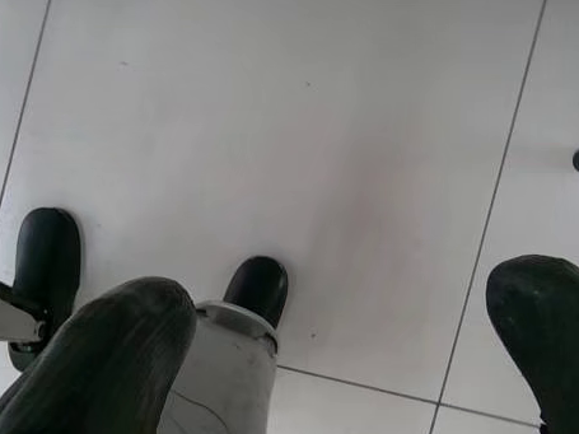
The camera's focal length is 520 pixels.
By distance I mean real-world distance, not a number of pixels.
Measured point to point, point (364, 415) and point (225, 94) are 41.0 centimetres apart.
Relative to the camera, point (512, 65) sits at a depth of 61.8 centimetres.
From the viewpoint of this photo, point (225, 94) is 60.0 centimetres away.
